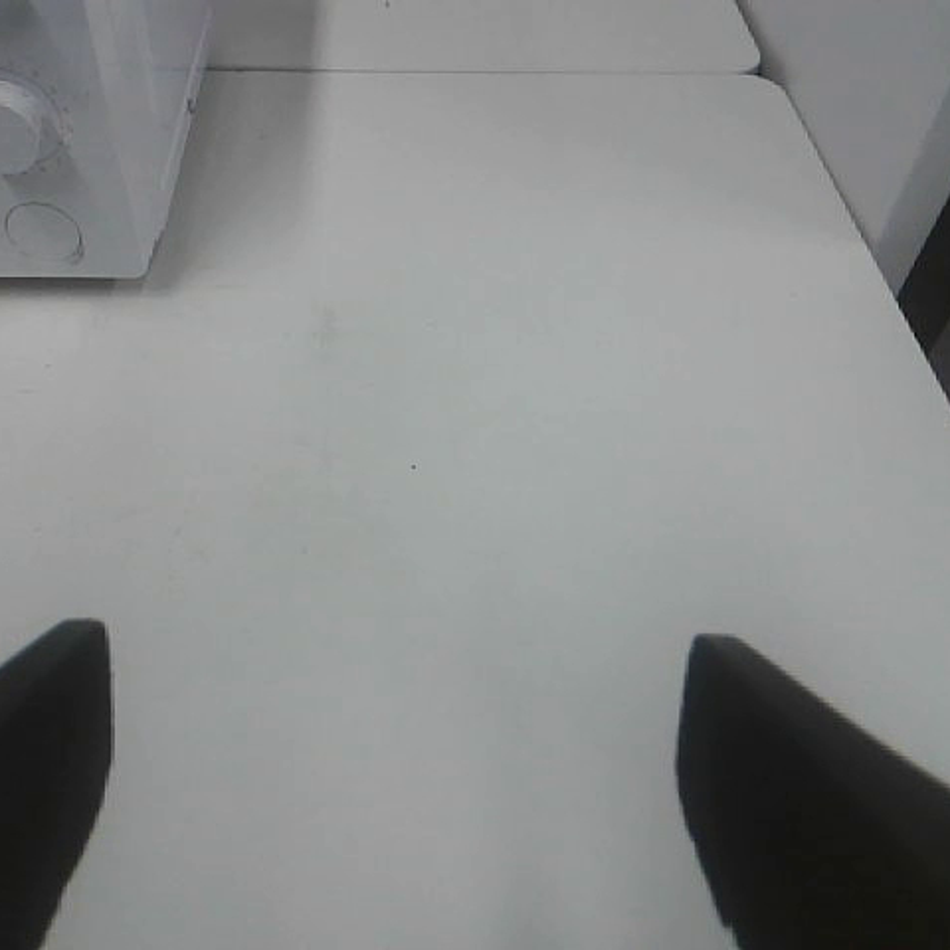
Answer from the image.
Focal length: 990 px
I need to point straight at the microwave @ (68,119). How much left/right, how much up/down? No need to be exact.
left: 142 mm, then up: 47 mm
How far does the hand need to go straight ahead to be even with the microwave @ (68,119)? No need to be exact.
approximately 363 mm
